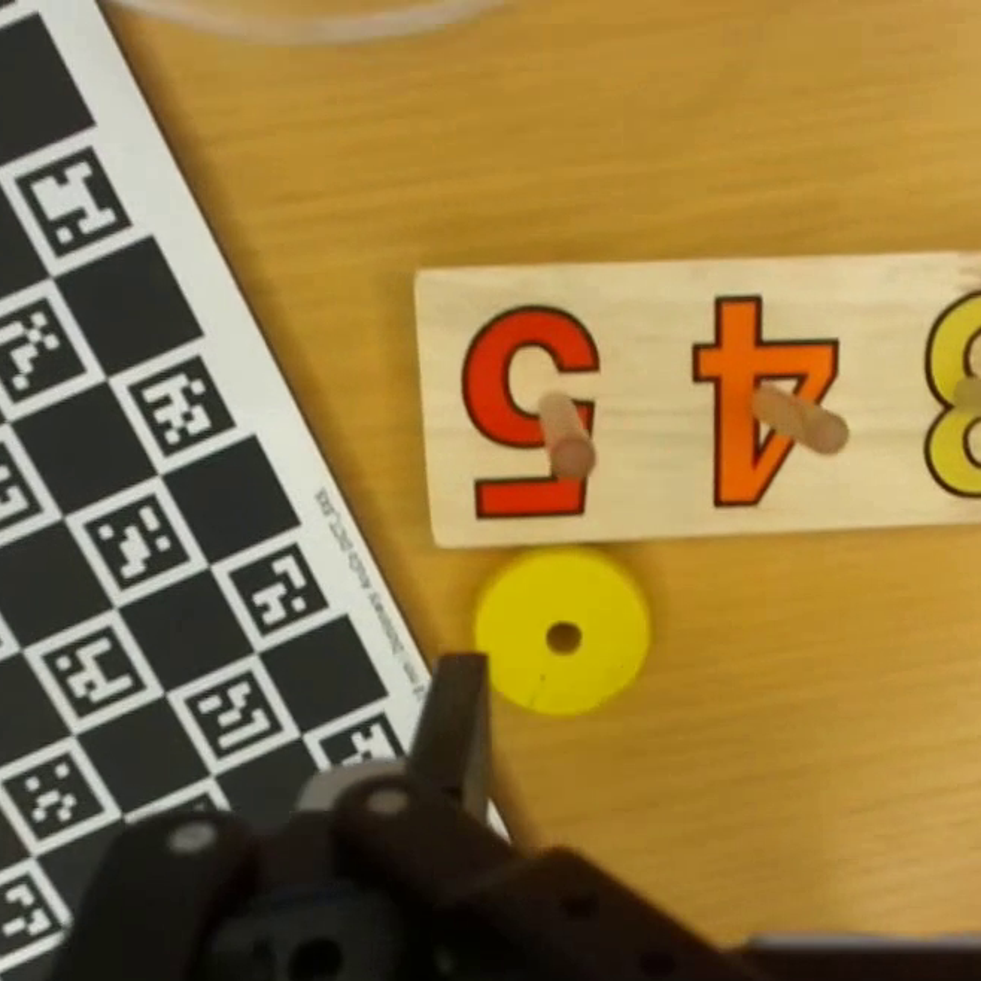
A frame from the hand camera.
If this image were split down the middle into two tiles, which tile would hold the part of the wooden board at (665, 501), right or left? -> right
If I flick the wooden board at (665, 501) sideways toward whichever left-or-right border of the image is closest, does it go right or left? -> right
